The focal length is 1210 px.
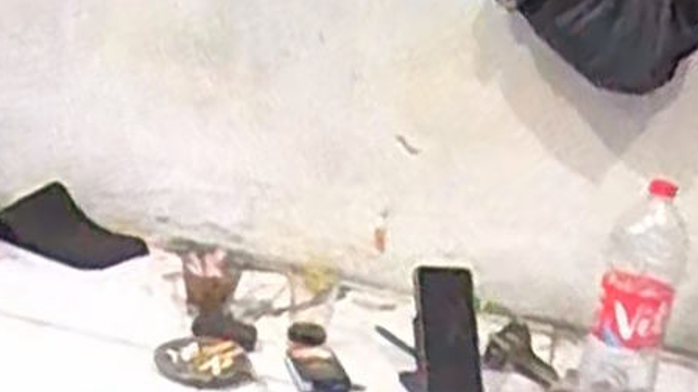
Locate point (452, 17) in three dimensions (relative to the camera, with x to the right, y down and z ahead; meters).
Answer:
(0.137, -0.237, 1.621)

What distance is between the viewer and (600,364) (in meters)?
1.39

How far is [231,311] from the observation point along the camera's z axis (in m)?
1.61

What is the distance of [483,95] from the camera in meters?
1.69

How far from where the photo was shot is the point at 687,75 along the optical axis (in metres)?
1.66

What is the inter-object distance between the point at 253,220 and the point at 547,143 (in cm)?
45.2

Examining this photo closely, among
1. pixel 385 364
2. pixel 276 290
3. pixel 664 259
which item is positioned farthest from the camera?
pixel 276 290

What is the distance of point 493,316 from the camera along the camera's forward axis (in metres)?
1.69

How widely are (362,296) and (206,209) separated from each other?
0.28 metres

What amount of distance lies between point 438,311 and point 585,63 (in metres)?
0.41

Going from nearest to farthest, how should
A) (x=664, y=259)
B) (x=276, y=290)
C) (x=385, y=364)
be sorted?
(x=664, y=259) → (x=385, y=364) → (x=276, y=290)

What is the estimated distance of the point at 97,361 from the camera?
1428 mm

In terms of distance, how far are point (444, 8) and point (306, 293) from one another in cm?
43.1

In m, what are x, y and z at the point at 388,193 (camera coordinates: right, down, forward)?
(0.058, -0.003, 1.793)

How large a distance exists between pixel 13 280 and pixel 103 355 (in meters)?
0.26

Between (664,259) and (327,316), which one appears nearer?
(664,259)

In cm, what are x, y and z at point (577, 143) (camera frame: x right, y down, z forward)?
(31.9, -7.3, 172.9)

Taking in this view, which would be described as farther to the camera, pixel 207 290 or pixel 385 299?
pixel 385 299

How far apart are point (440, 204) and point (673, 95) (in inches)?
14.32

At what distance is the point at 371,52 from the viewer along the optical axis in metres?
1.65

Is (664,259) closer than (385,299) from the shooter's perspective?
Yes

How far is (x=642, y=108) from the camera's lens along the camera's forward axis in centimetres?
167.9

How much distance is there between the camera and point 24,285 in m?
1.63
